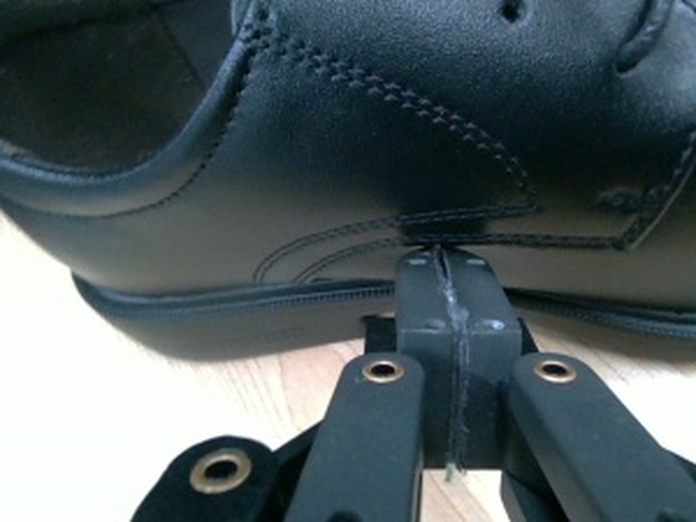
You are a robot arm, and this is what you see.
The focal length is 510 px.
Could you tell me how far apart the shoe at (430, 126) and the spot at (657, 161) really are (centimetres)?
5.0 centimetres.
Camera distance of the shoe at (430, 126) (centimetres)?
8.0 centimetres.
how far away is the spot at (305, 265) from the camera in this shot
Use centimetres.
11.3 centimetres.
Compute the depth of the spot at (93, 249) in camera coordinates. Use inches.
4.5 inches.
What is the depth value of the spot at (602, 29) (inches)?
2.8 inches.
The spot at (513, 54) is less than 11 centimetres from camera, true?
Yes.
